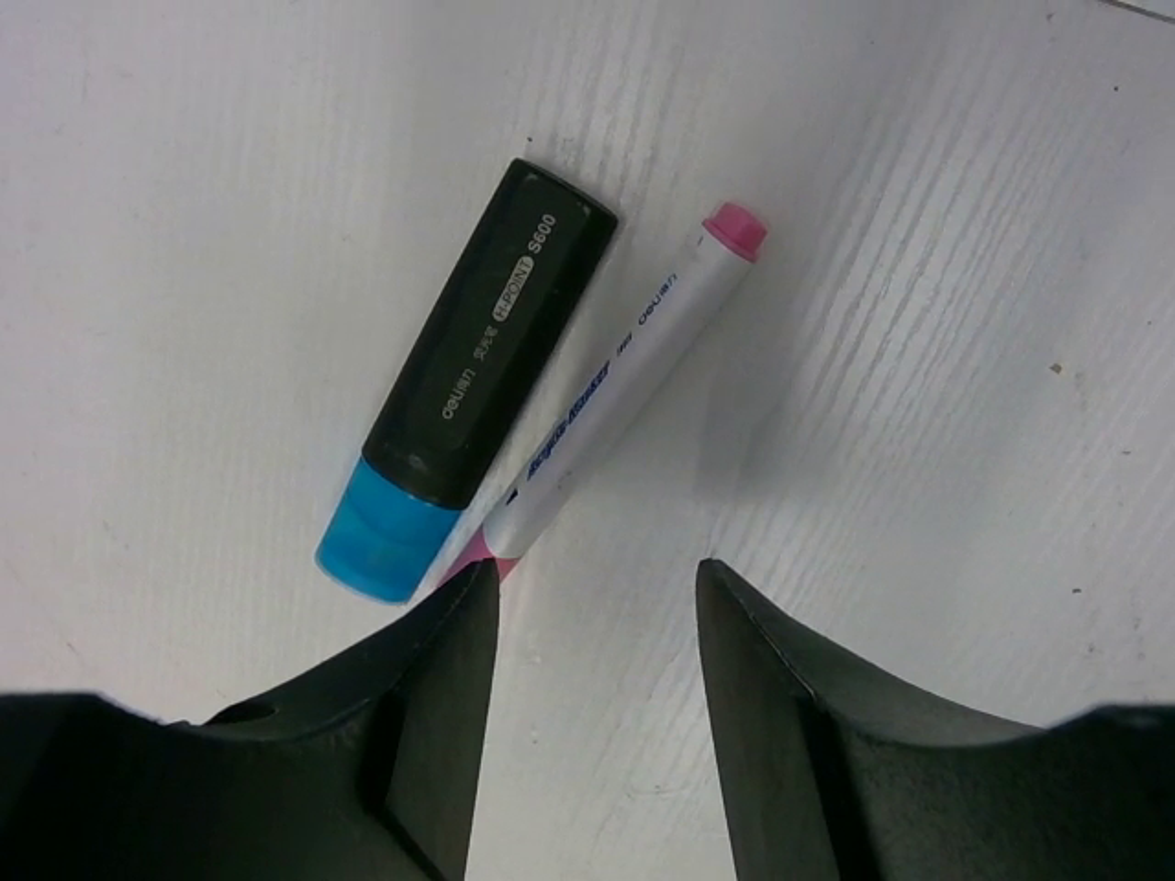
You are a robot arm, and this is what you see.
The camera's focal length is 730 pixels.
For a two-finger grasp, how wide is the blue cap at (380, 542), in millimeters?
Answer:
25
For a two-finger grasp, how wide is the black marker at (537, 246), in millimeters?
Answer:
26
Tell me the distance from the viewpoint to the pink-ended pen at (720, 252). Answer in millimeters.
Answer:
141
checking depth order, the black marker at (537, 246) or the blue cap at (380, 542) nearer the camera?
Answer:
black marker
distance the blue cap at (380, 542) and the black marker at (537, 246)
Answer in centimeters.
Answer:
7.6
